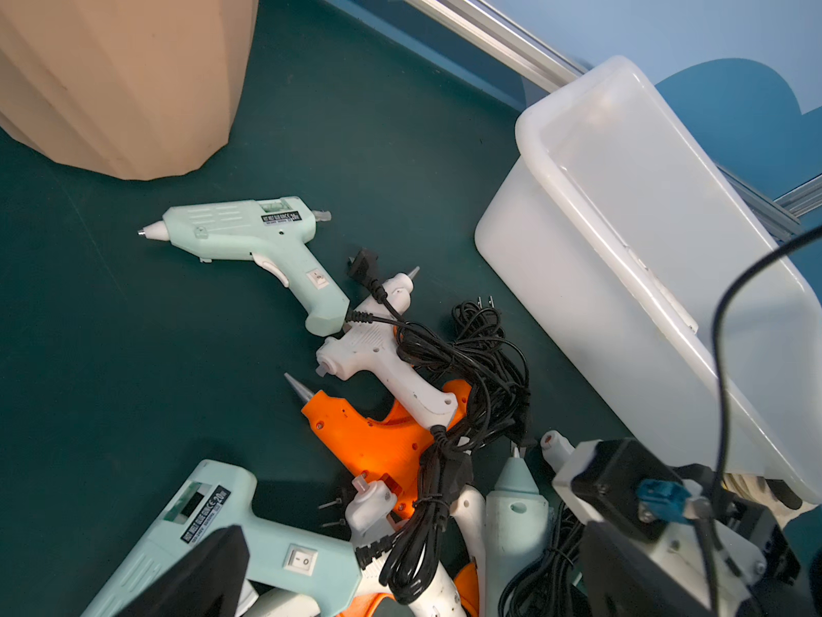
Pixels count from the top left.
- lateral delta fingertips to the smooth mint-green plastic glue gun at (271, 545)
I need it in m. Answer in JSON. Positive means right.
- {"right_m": -0.074}
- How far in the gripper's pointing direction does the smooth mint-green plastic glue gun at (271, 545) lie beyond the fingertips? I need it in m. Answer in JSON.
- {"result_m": 0.049}
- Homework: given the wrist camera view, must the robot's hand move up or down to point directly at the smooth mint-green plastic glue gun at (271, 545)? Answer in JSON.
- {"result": "down"}
